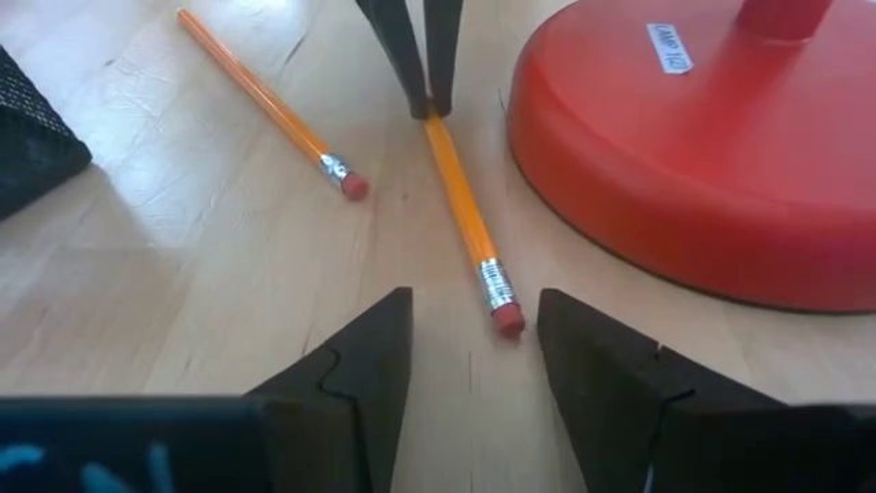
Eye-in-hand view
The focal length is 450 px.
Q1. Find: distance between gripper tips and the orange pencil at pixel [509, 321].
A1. ~0.7 centimetres.

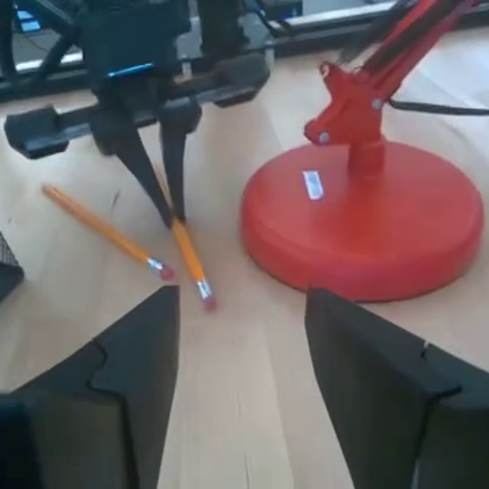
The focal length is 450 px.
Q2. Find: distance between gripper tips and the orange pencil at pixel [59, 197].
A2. ~29.8 centimetres.

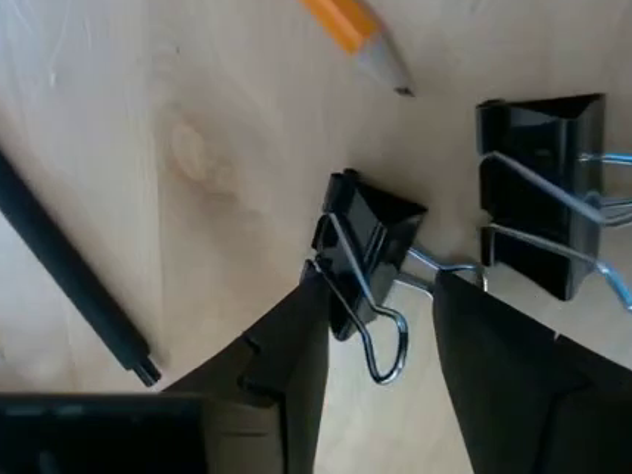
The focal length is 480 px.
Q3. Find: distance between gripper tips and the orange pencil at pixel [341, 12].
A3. ~6.1 centimetres.

